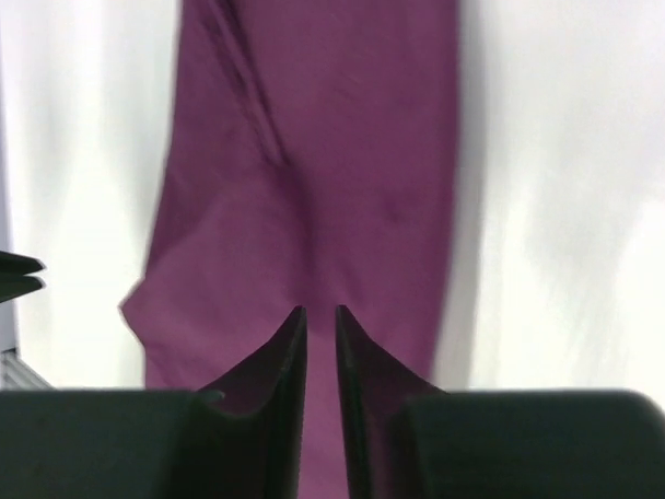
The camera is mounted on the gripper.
Query: The spot at pixel (x=306, y=68) or the spot at pixel (x=216, y=275), farther from camera?
Result: The spot at pixel (x=216, y=275) is deeper.
Query: Is the spot at pixel (x=401, y=61) more in the foreground than the pack at (x=319, y=157)?
Result: yes
Query: what depth is the spot at pixel (x=563, y=49) at
In cm, please.
Result: Roughly 21 centimetres.
Query: distance from camera to the spot at pixel (x=455, y=316)? In cm, please.
Result: Depth: 26 centimetres.
Query: Distance of the spot at pixel (x=63, y=113) from camera < 32 centimetres?
Result: no
